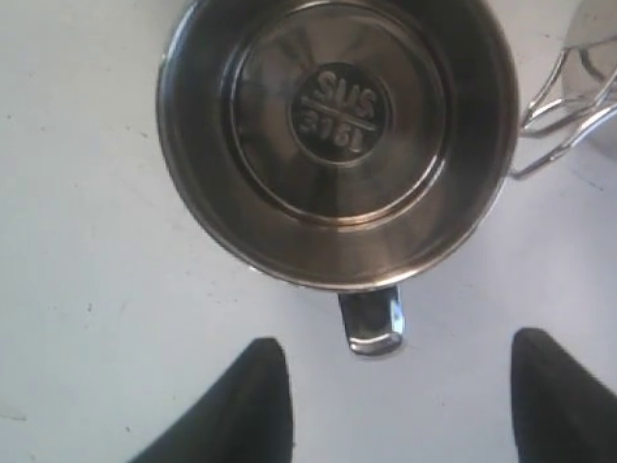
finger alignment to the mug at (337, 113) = 1.6 cm to the left; 4.1 cm up
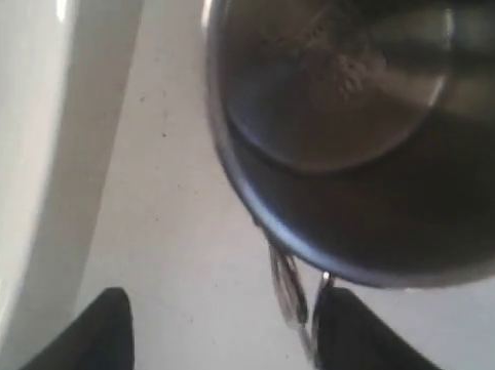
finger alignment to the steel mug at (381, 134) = 4.8 cm to the right; 4.4 cm up
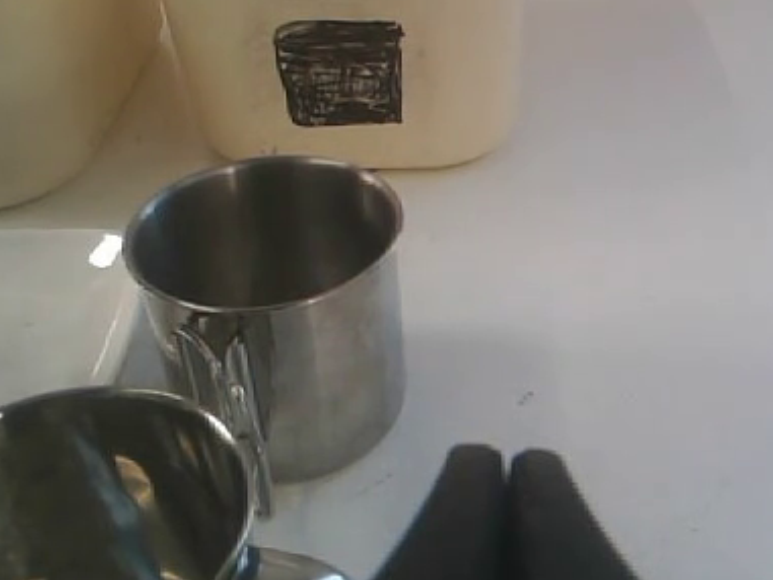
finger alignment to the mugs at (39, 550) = 13.2 cm to the left; 11.1 cm down
